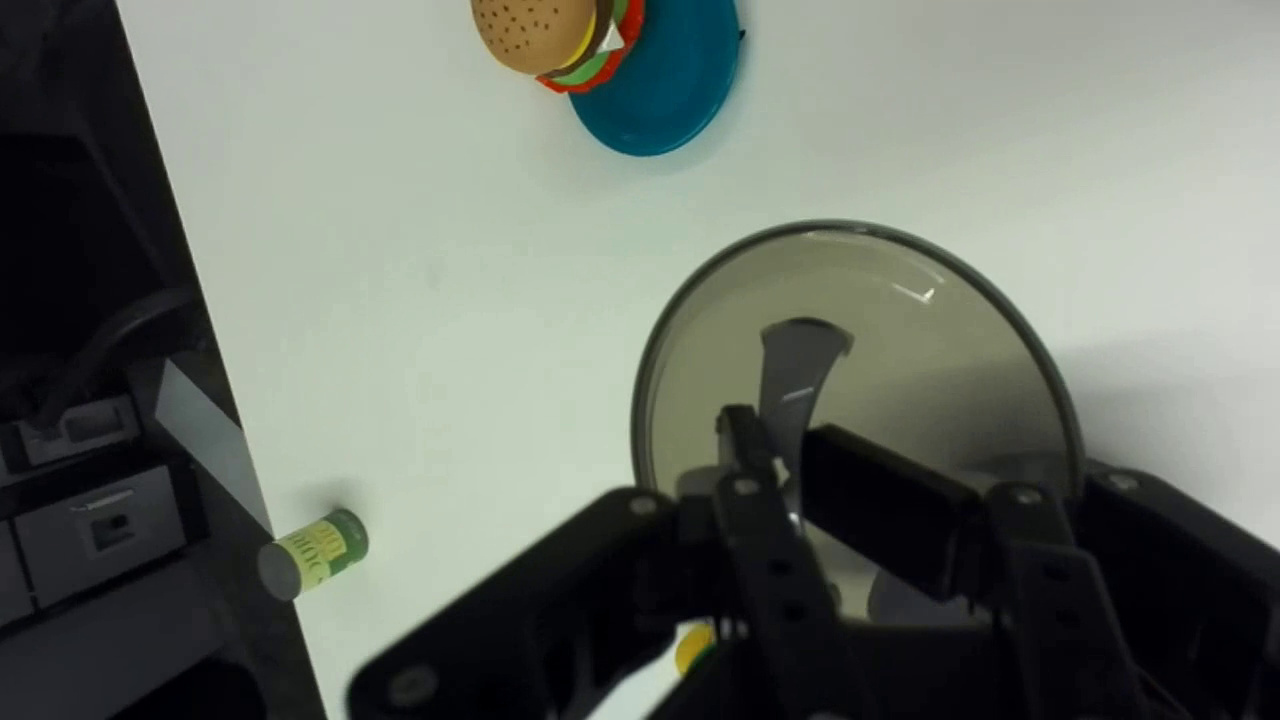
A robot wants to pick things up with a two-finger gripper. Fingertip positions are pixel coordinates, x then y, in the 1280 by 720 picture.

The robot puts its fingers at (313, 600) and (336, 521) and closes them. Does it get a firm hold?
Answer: Yes

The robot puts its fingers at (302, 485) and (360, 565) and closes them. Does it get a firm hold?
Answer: No

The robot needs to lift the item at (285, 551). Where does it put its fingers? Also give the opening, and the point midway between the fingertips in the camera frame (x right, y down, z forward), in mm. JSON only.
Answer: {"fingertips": [[294, 515], [334, 591]], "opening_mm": 64, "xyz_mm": [-246, 144, 551]}

